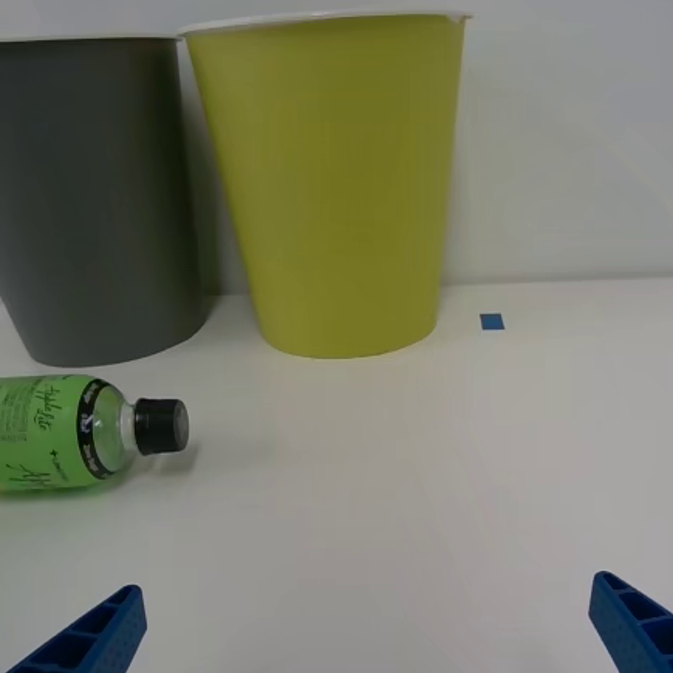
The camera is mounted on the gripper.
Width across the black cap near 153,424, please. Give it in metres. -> approximately 0.030 m
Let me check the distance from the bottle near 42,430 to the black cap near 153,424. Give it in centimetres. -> approximately 5.5 cm
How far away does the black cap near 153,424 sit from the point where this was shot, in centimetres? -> approximately 32.9 cm
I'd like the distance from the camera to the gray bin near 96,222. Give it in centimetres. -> approximately 43.7 cm
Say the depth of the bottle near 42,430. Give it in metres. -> approximately 0.311 m
